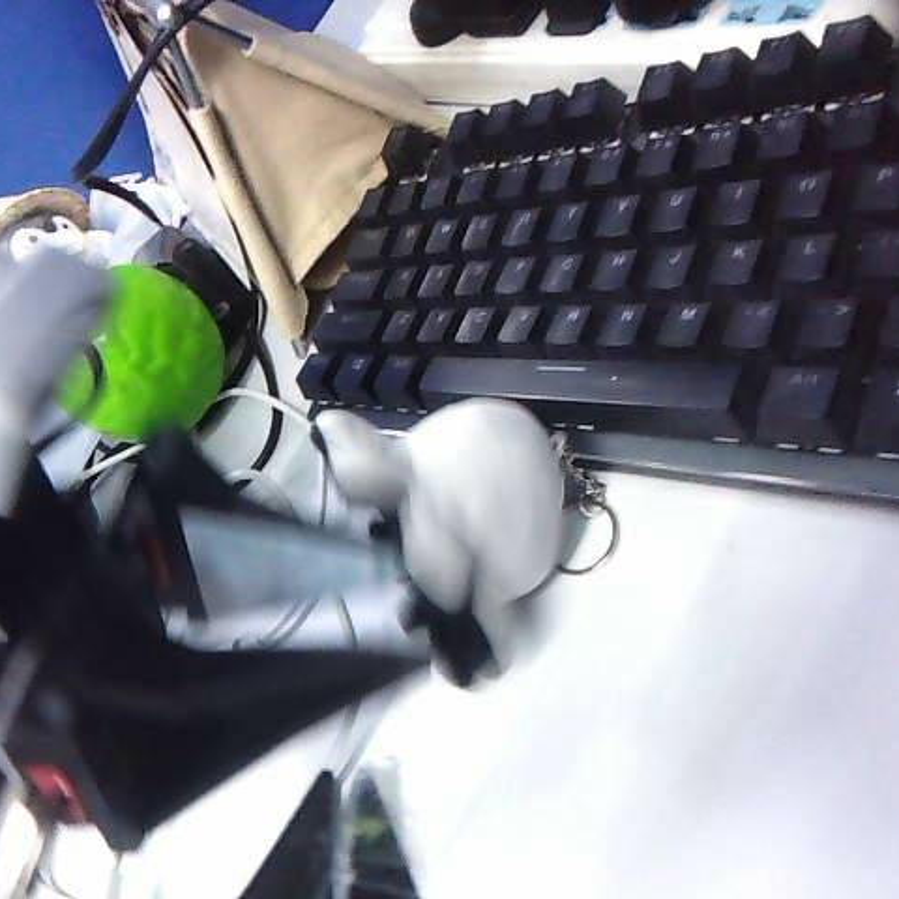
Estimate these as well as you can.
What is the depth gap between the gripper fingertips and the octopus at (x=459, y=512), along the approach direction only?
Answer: about 127 millimetres
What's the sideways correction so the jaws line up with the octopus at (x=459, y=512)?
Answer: 16 millimetres right
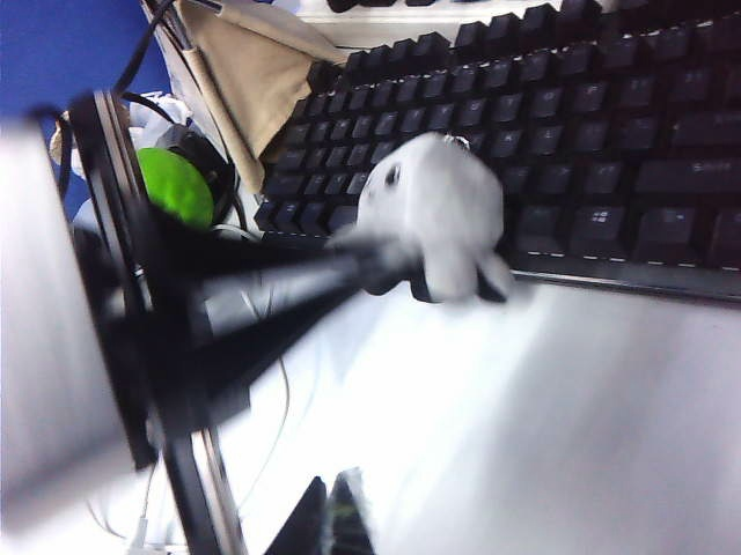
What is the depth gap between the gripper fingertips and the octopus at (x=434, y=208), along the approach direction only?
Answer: about 117 millimetres
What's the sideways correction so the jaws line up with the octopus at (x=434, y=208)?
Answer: 28 millimetres right
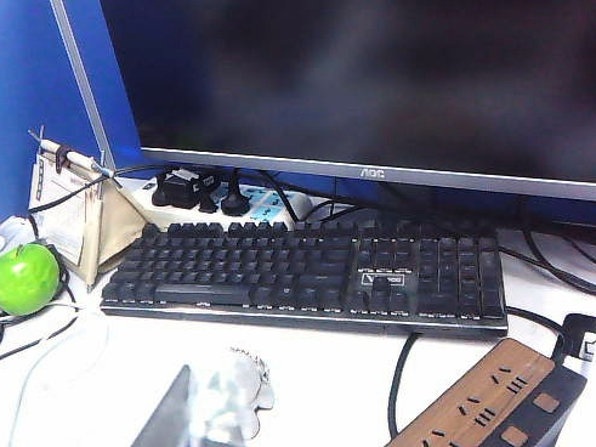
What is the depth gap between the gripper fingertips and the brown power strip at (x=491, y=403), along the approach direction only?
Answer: about 198 millimetres
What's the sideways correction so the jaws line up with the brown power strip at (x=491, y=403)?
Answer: 186 millimetres right
